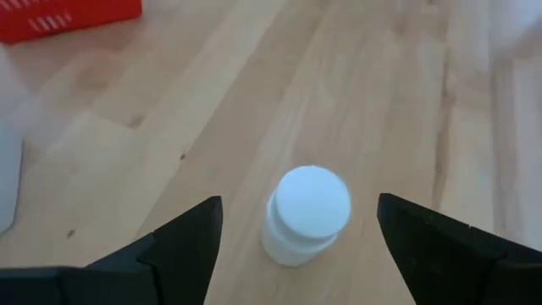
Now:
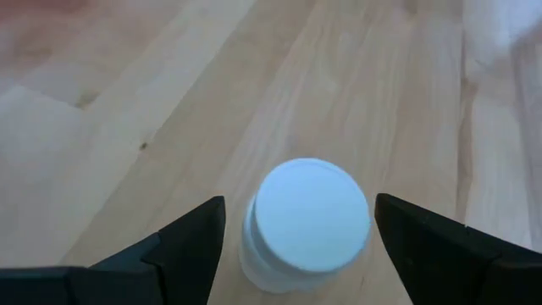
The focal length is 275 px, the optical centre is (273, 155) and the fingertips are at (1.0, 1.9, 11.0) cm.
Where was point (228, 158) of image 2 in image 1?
[248, 166]
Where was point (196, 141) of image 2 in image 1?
[222, 152]
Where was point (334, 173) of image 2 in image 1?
[325, 177]
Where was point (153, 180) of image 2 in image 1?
[191, 184]
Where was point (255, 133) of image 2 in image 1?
[269, 145]
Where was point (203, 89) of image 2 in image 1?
[227, 109]
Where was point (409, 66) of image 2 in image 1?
[396, 83]
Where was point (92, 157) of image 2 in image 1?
[144, 166]
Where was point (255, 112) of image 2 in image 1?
[268, 127]
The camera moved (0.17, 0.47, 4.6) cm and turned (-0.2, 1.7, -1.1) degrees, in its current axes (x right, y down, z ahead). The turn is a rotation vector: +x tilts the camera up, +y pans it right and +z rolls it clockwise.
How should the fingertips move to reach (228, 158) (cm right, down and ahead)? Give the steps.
Match in image 1: (248, 166)
Lens distortion: small
With the camera's turn undone = (248, 166) rotated by (0.2, -1.7, 1.1) degrees = (240, 165)
Parallax in x = 240 - 228 = 12 px
Pixels from centre = 240 - 273 = -33 px
Depth = (focal length * move right - pixels from centre * move ahead) / parallax = (275 * 0.17 - (-33) * 4.6) / 12 = (46.75 - (-151.8)) / 12 = 198.55 / 12 = 16.5 cm
Right of the camera = (x - centre x) * depth / focal length = (228 - 273) * 16.5 / 275 = -2.7 cm
Down from the camera = (y - centre y) * depth / focal length = (158 - 155) * 16.5 / 275 = 0.2 cm
Offset = (right, down, depth) - fingertips = (-2.7, 0.2, 16.5) - (1.0, 1.9, 11.0) = (-3.7, -1.7, 5.5) cm
Between the fingers? no
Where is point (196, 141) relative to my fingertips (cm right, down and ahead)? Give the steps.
Match in image 1: (222, 152)
Lens distortion: small
With the camera's turn undone = (222, 152) rotated by (0.2, -1.7, 1.1) degrees = (214, 150)
Parallax in x = 214 - 196 = 18 px
Pixels from centre = 214 - 273 = -59 px
Depth = (focal length * move right - pixels from centre * move ahead) / parallax = (275 * 0.17 - (-59) * 4.6) / 18 = (46.75 - (-271.4)) / 18 = 318.15 / 18 = 17.7 cm
Right of the camera = (x - centre x) * depth / focal length = (196 - 273) * 17.7 / 275 = -5.0 cm
Down from the camera = (y - centre y) * depth / focal length = (141 - 155) * 17.7 / 275 = -0.9 cm
Offset = (right, down, depth) - fingertips = (-5.0, -0.9, 17.7) - (1.0, 1.9, 11.0) = (-6.0, -2.8, 6.7) cm
Between the fingers? no
